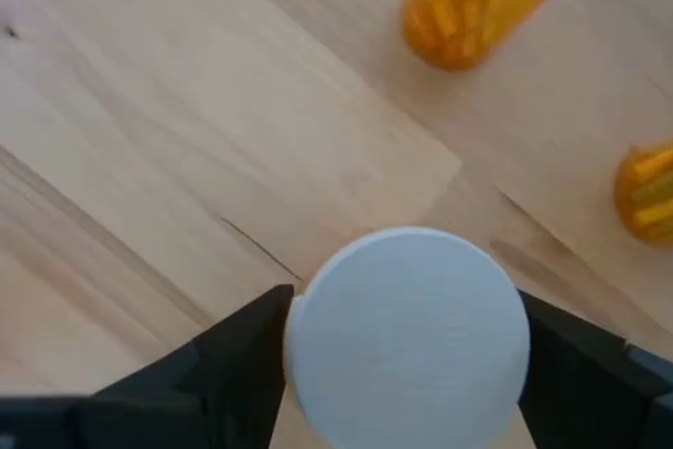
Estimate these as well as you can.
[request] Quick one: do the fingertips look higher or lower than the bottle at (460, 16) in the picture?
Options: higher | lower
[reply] lower
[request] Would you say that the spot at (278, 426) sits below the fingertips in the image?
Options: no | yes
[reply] yes
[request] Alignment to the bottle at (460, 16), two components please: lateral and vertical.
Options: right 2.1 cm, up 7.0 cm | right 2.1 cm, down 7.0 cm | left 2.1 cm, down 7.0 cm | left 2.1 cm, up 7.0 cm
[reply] right 2.1 cm, up 7.0 cm
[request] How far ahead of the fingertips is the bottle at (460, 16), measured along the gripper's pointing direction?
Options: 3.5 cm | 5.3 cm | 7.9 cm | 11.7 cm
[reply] 5.3 cm
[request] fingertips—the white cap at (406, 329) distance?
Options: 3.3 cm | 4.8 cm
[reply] 3.3 cm
